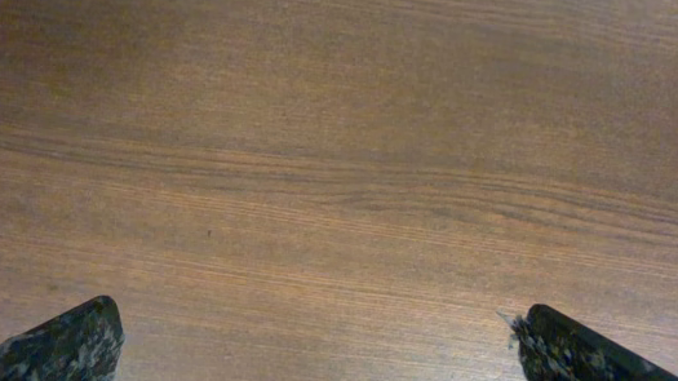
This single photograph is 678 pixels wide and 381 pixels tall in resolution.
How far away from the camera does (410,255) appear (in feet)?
1.07

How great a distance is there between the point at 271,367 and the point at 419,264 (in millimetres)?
133

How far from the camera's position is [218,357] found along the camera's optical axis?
1.007ft

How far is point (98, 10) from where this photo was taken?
0.34 m

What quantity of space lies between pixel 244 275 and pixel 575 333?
26.5cm

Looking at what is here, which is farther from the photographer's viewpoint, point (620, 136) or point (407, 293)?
point (620, 136)

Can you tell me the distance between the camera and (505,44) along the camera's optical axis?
0.36 meters

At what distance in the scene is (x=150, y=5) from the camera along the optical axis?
344 mm

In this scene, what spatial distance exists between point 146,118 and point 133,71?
0.04 metres

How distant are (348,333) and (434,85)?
20.9cm

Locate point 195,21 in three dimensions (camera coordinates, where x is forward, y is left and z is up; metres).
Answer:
(0.344, 0.121, 0.142)

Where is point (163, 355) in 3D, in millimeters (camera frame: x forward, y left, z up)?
(305, 128, -120)

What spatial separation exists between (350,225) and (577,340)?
0.818 ft

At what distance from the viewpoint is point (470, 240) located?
33.0 centimetres

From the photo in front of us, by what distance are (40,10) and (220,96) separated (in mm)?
171

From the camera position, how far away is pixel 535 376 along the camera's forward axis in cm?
9.4

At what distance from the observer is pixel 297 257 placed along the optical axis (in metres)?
0.32

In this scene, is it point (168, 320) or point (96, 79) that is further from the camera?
point (96, 79)

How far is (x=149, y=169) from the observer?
32.4 centimetres

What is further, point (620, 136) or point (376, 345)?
point (620, 136)

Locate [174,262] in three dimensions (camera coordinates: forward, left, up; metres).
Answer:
(0.315, 0.124, -0.054)
